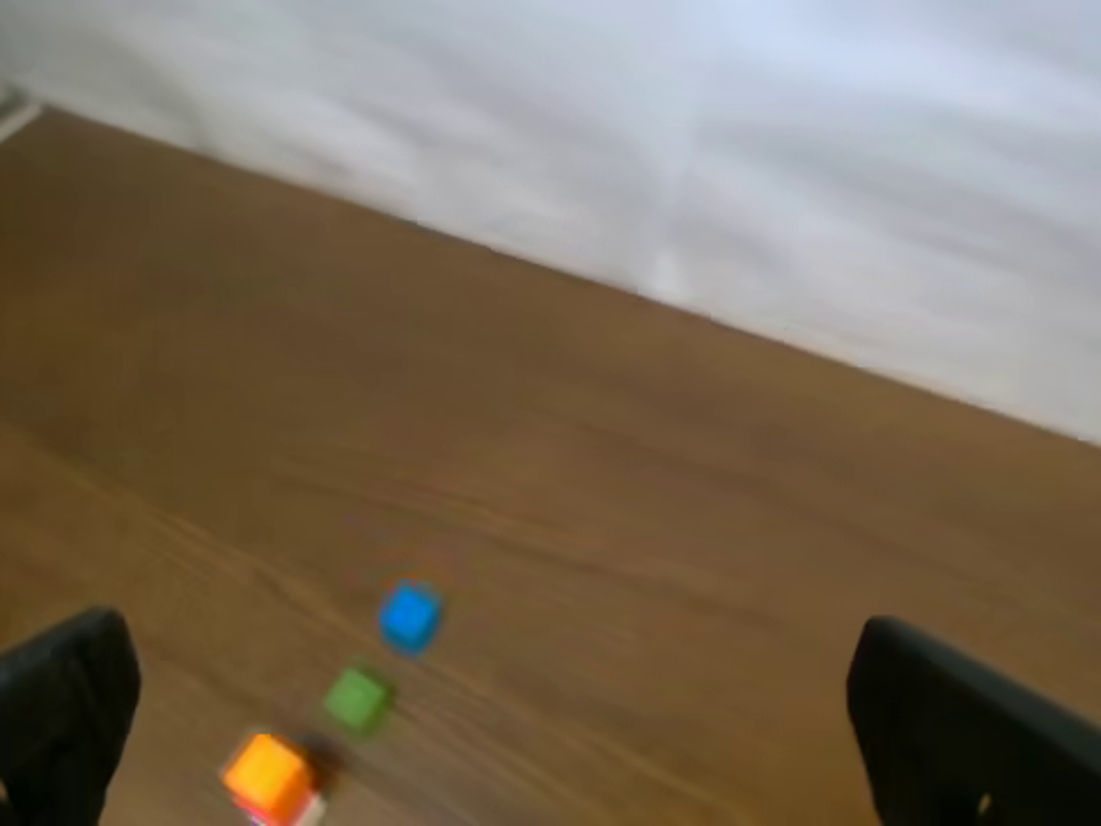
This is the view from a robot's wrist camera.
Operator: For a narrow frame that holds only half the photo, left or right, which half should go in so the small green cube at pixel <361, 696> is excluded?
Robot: right
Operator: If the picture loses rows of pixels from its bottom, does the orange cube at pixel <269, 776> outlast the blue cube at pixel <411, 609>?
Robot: no
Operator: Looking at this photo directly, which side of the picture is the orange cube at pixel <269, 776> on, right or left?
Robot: left
